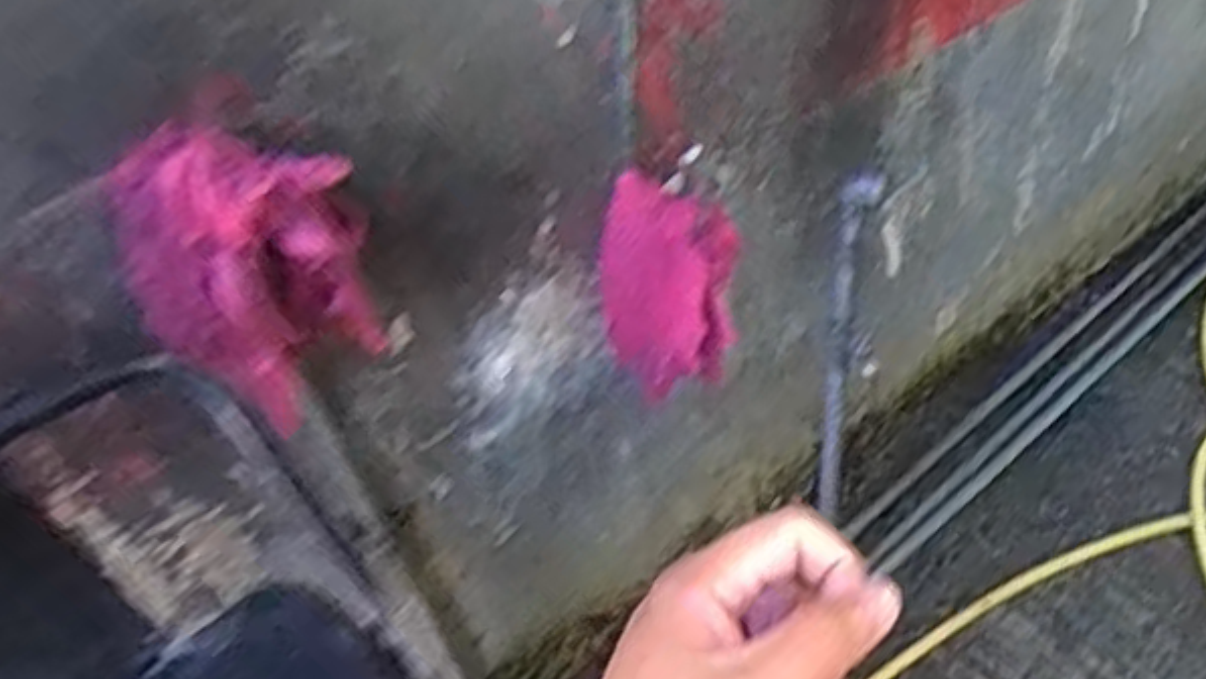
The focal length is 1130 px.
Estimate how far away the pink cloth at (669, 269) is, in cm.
100.2
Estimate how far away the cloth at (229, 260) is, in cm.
73.9
